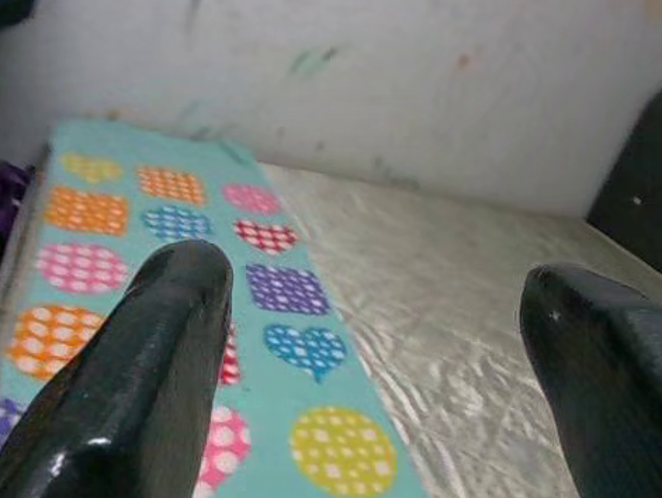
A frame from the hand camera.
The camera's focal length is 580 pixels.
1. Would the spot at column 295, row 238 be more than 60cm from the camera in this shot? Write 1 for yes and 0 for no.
1
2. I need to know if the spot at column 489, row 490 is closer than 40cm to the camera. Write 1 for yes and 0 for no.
0
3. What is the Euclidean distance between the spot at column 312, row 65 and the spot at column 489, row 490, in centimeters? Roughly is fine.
107cm.
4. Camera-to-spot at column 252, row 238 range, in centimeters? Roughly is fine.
105cm.
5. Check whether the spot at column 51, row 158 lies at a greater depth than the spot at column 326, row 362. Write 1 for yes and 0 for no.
1
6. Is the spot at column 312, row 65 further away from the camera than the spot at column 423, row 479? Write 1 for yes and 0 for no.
1
